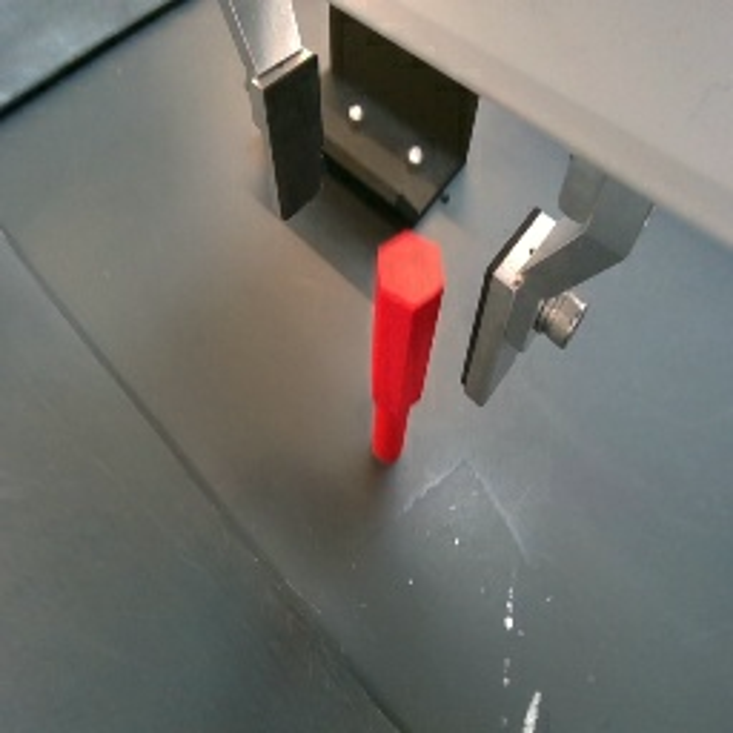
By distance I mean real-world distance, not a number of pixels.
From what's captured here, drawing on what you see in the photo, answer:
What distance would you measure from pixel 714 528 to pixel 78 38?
467 millimetres

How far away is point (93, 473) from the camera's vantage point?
0.578 feet

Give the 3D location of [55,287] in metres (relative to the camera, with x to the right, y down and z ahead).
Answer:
(-0.175, -0.034, 0.256)

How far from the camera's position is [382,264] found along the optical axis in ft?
0.456

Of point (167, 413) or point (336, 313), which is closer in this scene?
point (167, 413)

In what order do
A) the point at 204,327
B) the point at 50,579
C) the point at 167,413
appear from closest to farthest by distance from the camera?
the point at 50,579 → the point at 167,413 → the point at 204,327

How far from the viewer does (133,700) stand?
5.05 inches

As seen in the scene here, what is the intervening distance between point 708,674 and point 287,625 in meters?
0.175

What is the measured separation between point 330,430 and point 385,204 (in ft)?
0.408

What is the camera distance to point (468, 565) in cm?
20.0

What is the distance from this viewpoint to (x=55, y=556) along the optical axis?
14.5 centimetres

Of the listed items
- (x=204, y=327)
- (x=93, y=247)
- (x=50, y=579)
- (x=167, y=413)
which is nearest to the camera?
(x=50, y=579)

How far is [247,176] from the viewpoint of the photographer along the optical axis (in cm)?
29.5

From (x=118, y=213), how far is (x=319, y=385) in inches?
6.27

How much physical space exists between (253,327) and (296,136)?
0.113 meters

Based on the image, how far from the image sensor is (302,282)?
261mm

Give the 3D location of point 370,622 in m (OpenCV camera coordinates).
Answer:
(0.005, 0.082, 0.190)

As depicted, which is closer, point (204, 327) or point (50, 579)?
point (50, 579)

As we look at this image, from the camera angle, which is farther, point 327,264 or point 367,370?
point 327,264

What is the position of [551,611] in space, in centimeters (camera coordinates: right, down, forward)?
(8.4, 8.0, 19.4)

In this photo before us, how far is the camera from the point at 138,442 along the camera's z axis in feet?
0.661

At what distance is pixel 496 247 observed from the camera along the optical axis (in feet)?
0.905

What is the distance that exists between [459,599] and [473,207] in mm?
183
